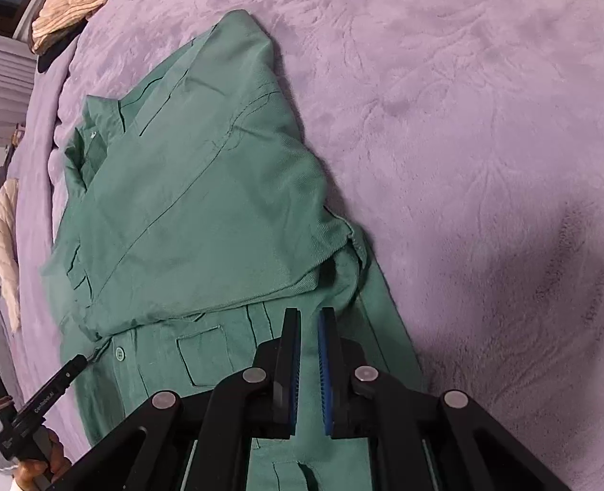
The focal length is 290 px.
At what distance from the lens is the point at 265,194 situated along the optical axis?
0.168 metres

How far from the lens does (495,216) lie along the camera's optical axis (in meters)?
0.109

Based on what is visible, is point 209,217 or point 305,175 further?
point 209,217

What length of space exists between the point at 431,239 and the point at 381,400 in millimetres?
83

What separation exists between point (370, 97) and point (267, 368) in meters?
0.139

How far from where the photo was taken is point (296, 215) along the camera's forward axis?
15.3cm

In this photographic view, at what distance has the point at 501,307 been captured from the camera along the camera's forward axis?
106 mm

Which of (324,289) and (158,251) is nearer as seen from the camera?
(324,289)

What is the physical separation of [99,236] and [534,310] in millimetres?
366

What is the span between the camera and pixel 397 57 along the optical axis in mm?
131

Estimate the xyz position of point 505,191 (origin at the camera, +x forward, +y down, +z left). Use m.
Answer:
(0.105, -0.024, -0.090)

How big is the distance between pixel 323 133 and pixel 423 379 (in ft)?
0.462

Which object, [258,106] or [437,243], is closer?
[437,243]

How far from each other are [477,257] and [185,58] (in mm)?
258

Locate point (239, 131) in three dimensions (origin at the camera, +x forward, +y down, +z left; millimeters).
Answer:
(176, -73, 41)

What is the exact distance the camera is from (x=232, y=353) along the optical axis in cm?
18.6

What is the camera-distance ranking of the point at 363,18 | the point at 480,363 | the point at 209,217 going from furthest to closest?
the point at 209,217, the point at 363,18, the point at 480,363

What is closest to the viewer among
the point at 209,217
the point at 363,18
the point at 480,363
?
the point at 480,363

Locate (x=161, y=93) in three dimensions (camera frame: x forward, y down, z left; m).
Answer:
(0.218, -0.137, 0.128)

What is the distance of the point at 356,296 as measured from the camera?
14.3 cm

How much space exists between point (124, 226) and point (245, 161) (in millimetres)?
154

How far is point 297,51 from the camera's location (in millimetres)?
163

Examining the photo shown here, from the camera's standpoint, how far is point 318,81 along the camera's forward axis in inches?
6.20
